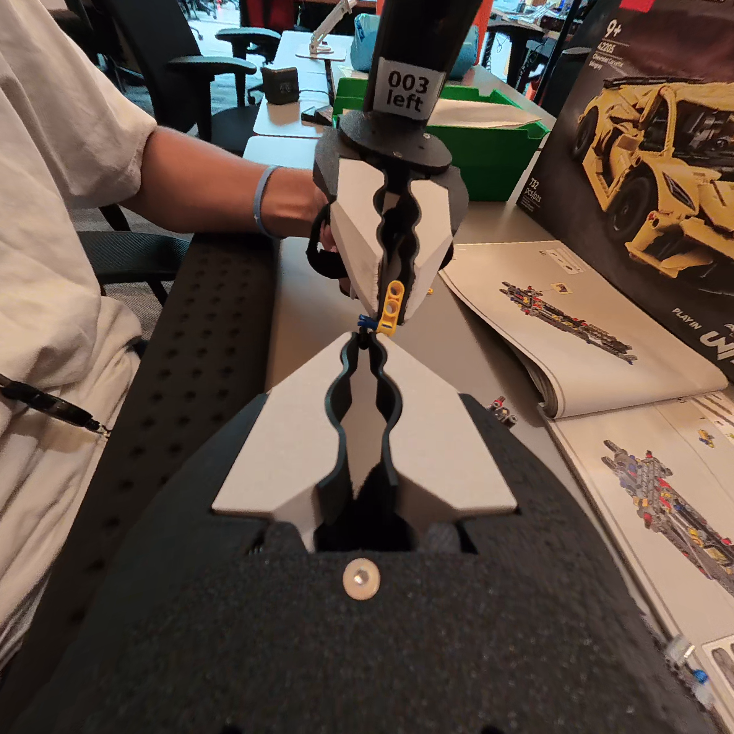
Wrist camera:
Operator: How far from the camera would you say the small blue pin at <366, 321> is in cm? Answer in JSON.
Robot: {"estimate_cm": 13.4}
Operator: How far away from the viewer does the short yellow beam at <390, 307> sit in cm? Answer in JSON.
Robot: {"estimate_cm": 13.4}
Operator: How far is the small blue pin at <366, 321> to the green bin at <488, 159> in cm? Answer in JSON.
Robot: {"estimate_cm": 45.9}
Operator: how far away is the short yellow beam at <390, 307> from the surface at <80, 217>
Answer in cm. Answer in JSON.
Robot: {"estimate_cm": 189.1}
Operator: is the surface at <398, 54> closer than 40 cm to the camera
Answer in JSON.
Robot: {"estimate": true}
